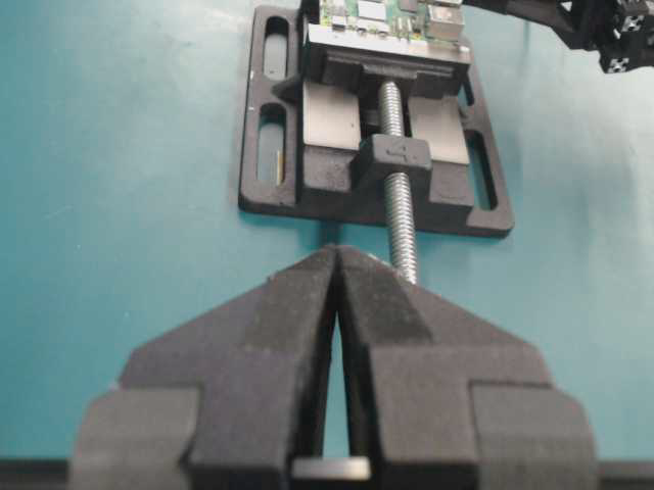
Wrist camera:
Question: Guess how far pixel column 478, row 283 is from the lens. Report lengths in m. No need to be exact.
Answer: About 0.37 metres

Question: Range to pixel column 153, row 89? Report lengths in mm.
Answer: About 418 millimetres

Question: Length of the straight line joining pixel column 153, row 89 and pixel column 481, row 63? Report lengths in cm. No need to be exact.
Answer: About 25 centimetres

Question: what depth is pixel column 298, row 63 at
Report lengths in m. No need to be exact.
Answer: About 0.44 metres

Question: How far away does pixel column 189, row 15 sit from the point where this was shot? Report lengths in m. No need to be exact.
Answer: About 0.47 metres

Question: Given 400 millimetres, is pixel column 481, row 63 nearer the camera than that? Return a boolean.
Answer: False

